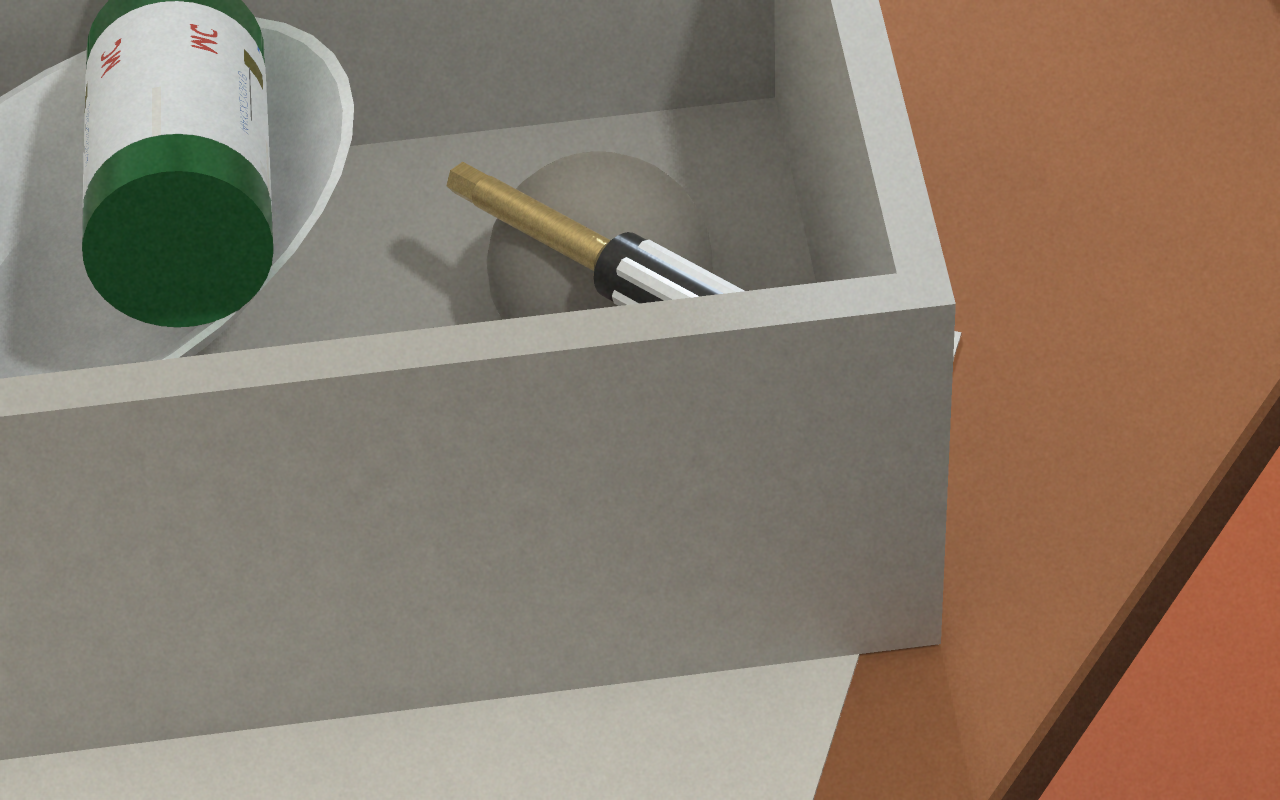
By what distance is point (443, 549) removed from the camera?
2.896 feet

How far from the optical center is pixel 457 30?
1.022 m

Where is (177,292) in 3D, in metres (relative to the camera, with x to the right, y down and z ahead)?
(-0.105, -0.024, 0.879)

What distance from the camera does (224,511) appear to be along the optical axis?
2.832ft

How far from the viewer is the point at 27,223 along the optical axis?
97.9cm

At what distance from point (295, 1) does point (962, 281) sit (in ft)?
0.616

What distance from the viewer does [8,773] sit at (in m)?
0.917

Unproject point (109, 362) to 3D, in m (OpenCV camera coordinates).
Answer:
(-0.126, -0.009, 0.923)

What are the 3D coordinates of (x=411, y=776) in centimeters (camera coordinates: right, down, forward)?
(-5.4, 8.8, 91.2)

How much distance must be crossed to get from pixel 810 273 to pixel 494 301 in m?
0.090

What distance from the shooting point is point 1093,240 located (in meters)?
1.022

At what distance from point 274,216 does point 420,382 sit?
0.110m

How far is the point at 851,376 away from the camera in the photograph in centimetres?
85.7

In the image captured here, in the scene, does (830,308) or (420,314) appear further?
(420,314)

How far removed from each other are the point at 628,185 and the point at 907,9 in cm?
15.8

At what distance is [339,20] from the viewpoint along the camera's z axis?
1014mm

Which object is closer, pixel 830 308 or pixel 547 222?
pixel 830 308

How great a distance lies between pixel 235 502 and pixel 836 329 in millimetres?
139

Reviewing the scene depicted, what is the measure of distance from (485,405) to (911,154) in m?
0.113

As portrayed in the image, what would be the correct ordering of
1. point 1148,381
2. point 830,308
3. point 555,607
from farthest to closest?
point 1148,381
point 555,607
point 830,308

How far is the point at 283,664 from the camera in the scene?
90.6 cm

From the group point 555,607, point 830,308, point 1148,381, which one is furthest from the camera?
point 1148,381
